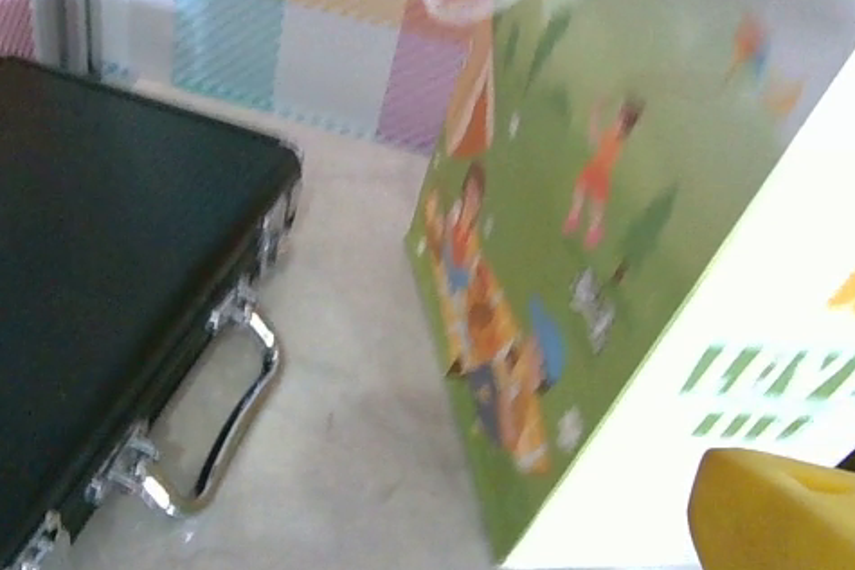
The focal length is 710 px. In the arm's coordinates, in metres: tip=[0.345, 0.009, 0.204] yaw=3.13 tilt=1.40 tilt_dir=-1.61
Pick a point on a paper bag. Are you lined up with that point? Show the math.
Paper bag: pixel (663, 241)
Where the gripper would land, going straight down: below the image
Offset right in the image ≈ 0.103 m
Offset up in the image ≈ 0.108 m
Image right, in the arm's axes = (cos(yaw), sin(yaw)) = (cos(3.13), sin(3.13)) = (-1.000, 0.012)
Image up, in the arm's axes = (-sin(yaw), cos(yaw)) = (-0.012, -1.000)
Move = offset right * image right + offset up * image up = 0.103 * (-1.000, 0.012) + 0.108 * (-0.012, -1.000) = (-0.104, -0.107) m
New position = tip + move = (0.345, 0.009) + (-0.104, -0.107) = (0.241, -0.098) m
Distance to move = sqrt((-0.104)^2 + (-0.107)^2) = 0.149 m
Lined up (within 0.02 m)? 0.149 >= 0.02, so no
